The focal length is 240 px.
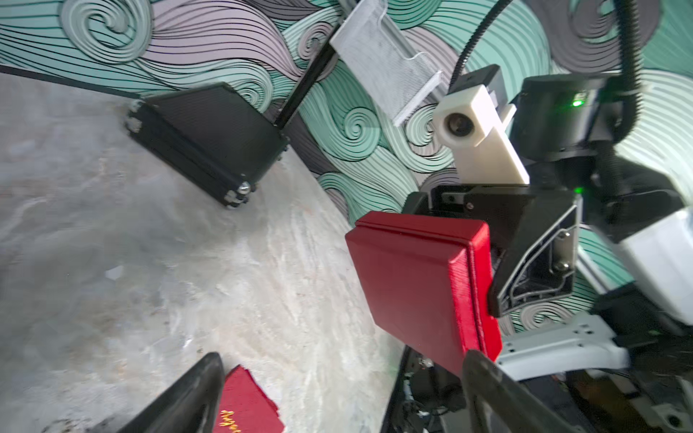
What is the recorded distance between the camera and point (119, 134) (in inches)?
15.25

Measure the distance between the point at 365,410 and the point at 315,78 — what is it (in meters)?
0.798

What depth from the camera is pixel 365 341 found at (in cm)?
49.7

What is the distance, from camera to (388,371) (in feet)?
1.612

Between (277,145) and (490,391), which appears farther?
(277,145)

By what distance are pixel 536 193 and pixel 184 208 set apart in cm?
44.7

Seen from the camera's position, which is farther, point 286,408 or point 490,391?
point 286,408

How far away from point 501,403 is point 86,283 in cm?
36.9

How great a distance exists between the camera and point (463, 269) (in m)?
0.123

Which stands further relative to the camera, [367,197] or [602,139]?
[367,197]

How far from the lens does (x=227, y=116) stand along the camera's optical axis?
20.51 inches

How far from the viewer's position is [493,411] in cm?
7.6

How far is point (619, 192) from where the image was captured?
21.7cm

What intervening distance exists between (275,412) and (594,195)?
39.3 cm

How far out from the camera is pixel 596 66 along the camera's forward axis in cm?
50.8

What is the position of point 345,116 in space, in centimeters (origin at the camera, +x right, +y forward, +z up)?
(1.1, 75.8, 30.4)

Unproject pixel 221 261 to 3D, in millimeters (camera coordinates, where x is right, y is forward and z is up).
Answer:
(-189, 381, -59)

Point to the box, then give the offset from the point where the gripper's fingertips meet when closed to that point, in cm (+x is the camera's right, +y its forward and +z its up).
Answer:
[412,292], offset (4.3, 5.3, 1.0)
